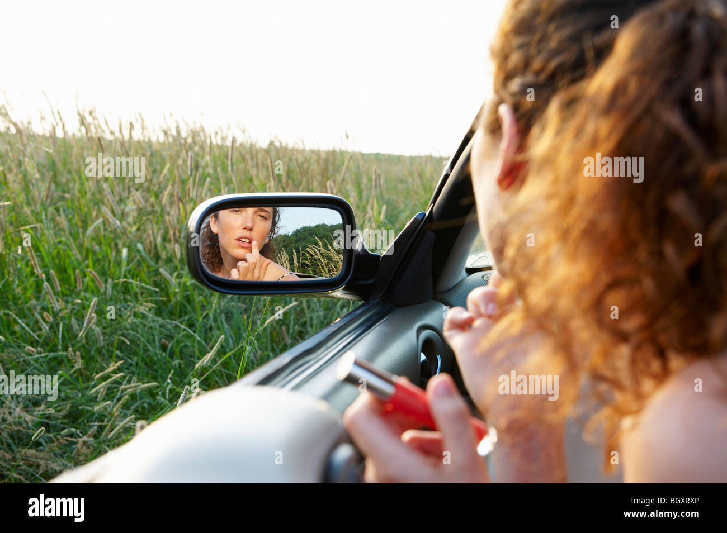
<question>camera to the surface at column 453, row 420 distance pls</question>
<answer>49.7 cm</answer>
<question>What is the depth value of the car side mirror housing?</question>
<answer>88.1 cm</answer>
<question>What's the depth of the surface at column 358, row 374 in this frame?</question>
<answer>51.9 cm</answer>
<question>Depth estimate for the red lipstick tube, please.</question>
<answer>52.9 cm</answer>
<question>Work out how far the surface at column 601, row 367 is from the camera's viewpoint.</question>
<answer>49.2 cm</answer>
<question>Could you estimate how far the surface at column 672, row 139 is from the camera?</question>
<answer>43.6 cm</answer>
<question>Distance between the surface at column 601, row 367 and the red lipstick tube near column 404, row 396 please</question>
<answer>12.3 cm</answer>
